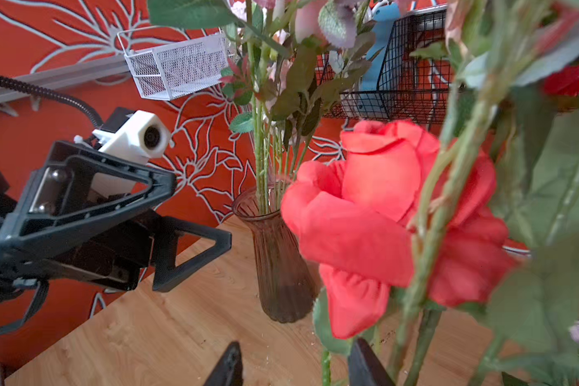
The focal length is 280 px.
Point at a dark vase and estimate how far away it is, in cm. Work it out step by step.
Position in the image: (286, 281)
Edge pixels: (243, 192), (299, 319)
Span in pixels = √((299 - 243)² + (319 - 192)²) = 139 px
Physical span ≈ 22.7 cm
Depth = focal length · physical span / span in pixels = 280 · 22.7 / 139 = 45.7 cm
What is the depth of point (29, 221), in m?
0.15
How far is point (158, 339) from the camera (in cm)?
50.7
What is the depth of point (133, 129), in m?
0.24
